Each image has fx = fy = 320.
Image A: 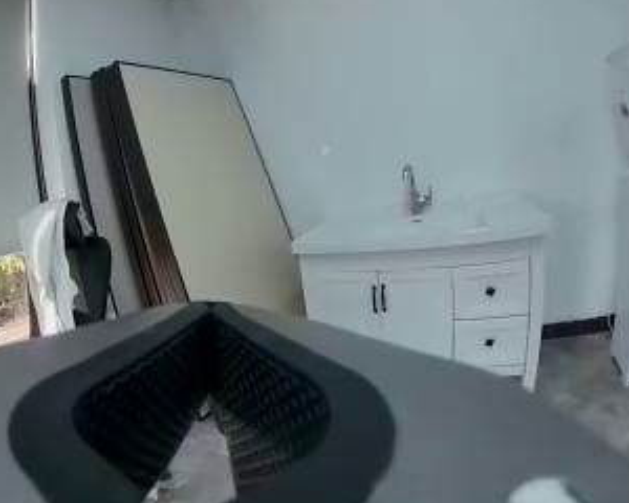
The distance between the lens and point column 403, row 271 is 1.39 m.
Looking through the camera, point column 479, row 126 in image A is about 1.50 m away.
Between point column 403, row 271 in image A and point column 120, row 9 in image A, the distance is 2.27 m.
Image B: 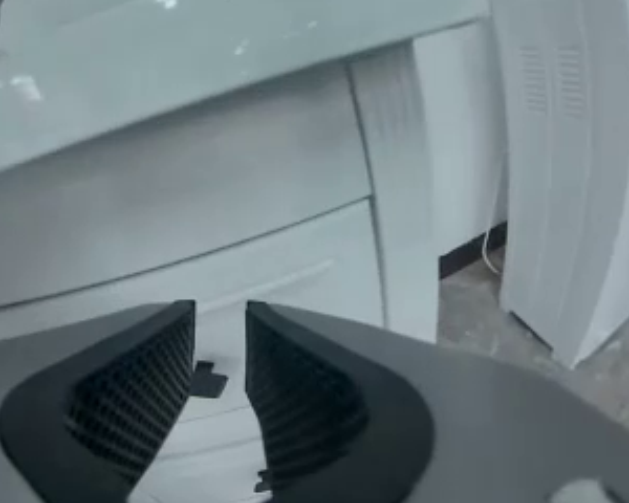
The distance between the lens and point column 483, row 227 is 0.97 m.
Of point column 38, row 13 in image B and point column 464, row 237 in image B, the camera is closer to point column 38, row 13 in image B.
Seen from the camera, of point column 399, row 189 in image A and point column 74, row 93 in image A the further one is point column 399, row 189 in image A.
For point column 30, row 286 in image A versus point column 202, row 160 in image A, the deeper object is point column 202, row 160 in image A.
